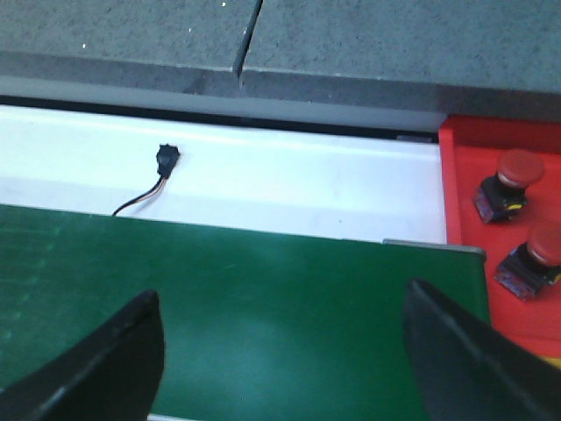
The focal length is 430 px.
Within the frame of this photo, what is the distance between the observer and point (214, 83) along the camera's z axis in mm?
454

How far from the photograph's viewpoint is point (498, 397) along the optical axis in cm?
6.9

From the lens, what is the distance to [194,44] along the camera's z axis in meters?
0.46

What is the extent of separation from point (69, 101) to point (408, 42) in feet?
1.34

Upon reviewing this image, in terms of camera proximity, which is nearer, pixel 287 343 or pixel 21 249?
pixel 287 343

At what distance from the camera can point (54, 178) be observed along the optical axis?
1.584 feet

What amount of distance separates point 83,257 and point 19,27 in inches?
12.07

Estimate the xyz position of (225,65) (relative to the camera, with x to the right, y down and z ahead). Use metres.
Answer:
(-0.053, -0.137, 0.438)

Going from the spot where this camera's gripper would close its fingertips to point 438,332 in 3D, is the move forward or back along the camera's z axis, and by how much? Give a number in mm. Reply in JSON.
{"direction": "back", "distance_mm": 25}

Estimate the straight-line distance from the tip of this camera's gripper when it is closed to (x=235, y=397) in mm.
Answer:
200

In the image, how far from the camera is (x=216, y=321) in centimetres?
31.7

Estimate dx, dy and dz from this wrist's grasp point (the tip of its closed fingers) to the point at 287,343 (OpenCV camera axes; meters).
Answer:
(0.004, 0.069, 0.189)

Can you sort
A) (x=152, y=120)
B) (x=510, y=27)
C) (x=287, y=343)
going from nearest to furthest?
(x=287, y=343)
(x=510, y=27)
(x=152, y=120)

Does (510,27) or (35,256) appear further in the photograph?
(510,27)

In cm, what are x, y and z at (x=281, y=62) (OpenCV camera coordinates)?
(0.4, -13.9, 43.7)

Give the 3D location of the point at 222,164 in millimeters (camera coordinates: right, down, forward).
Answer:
(-63, -40, 485)

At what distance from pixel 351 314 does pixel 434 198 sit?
0.636ft

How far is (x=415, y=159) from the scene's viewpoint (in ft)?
1.57

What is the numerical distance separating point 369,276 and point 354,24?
11.16 inches

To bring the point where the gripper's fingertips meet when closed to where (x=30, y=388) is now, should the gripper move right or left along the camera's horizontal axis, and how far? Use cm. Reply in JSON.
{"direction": "left", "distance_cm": 4.3}

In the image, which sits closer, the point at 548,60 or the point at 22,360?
the point at 22,360

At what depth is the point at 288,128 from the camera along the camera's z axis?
0.52 meters

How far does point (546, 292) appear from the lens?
39.0 cm

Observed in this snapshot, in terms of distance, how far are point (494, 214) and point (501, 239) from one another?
0.093 feet

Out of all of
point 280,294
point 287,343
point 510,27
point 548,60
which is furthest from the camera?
point 510,27

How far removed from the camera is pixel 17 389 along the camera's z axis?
0.07m

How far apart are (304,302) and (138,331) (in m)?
0.24
